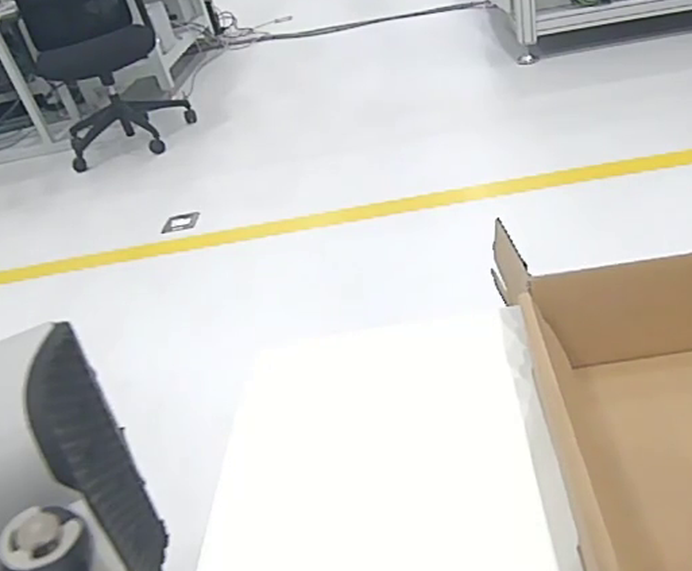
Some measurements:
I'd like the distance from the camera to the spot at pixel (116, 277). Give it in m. That's 2.198 meters.
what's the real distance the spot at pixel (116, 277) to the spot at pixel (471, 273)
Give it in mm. roughly 1176 millimeters
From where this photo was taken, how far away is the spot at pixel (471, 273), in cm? It's about 178.9 centimeters away.
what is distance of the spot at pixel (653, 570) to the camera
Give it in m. The camera is 0.288 meters from the spot at pixel (653, 570).
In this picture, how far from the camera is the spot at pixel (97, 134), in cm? 329.5 centimeters.
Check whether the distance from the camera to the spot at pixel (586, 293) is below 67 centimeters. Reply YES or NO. YES
